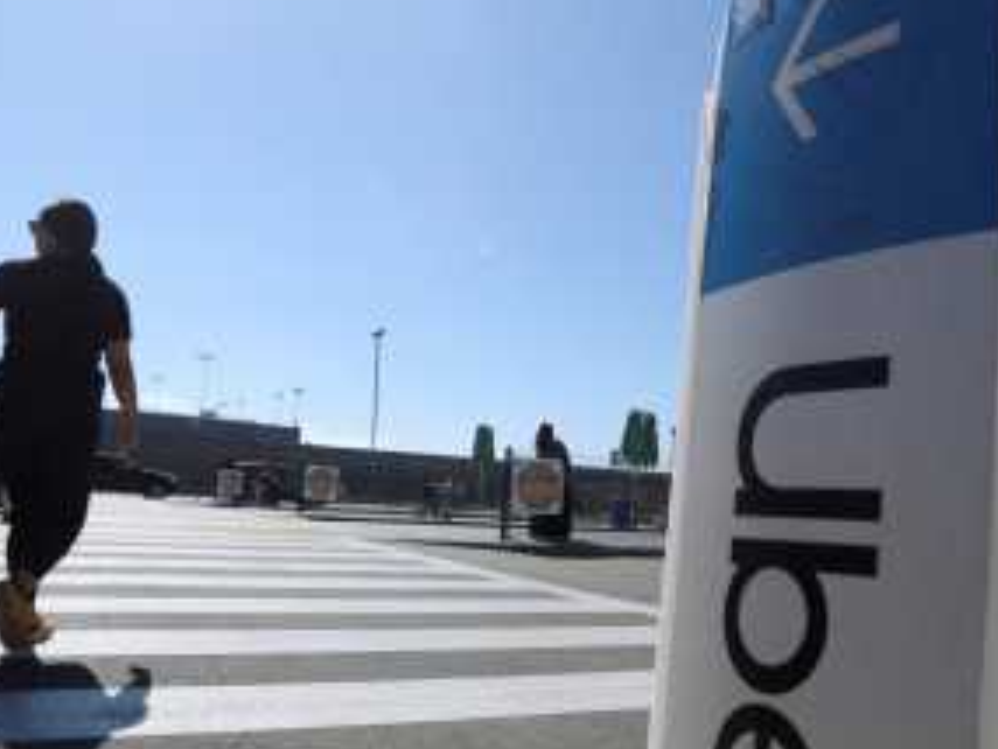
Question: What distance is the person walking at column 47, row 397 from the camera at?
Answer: 493.9 centimeters

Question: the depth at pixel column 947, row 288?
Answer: 149.7 centimeters

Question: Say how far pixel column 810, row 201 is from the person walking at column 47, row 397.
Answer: 399.6 centimeters

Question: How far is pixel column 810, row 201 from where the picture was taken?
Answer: 160.3 centimeters

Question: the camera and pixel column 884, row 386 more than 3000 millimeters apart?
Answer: no

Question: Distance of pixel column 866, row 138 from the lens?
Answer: 156.7 centimeters

